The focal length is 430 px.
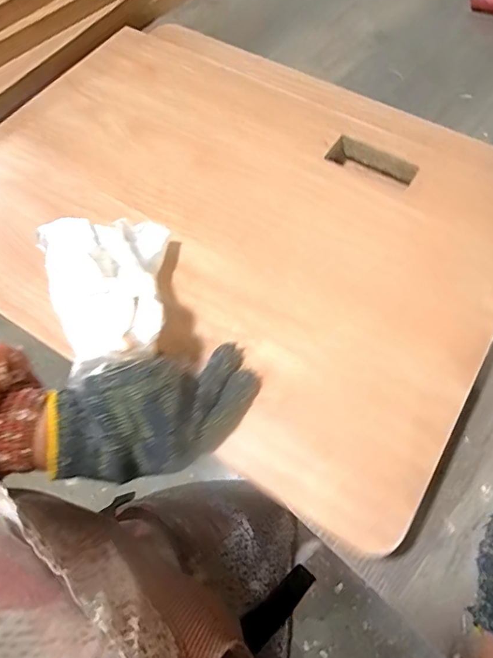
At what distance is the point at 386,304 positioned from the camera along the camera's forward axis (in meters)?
0.378

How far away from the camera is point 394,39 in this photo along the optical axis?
59.3 centimetres

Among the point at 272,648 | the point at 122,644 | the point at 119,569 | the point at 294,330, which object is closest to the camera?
the point at 122,644

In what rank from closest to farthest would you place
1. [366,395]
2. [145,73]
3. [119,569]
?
1. [119,569]
2. [366,395]
3. [145,73]

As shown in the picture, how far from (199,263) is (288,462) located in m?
0.201

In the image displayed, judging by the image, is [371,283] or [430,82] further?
[430,82]

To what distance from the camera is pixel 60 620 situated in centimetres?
22.5

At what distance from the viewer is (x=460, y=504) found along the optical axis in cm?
35.2

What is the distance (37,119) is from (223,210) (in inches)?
10.31

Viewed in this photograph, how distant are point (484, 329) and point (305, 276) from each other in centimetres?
16.5

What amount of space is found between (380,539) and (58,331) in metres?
0.321

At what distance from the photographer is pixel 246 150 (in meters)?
0.477

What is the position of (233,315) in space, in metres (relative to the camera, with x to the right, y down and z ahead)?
(-0.009, -0.013, 0.397)

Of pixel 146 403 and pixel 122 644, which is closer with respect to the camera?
pixel 122 644

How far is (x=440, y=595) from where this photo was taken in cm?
32.7

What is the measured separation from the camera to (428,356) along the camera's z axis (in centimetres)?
35.2

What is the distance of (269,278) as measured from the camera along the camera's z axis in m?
0.409

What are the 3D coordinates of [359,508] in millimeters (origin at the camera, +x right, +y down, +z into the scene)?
(85, 132, 316)

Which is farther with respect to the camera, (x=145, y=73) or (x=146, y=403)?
(x=145, y=73)

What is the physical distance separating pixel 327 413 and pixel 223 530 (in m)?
0.273

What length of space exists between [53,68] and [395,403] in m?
0.591

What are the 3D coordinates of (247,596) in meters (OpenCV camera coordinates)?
(0.005, 0.297, 0.492)

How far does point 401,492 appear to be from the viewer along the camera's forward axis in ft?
1.038
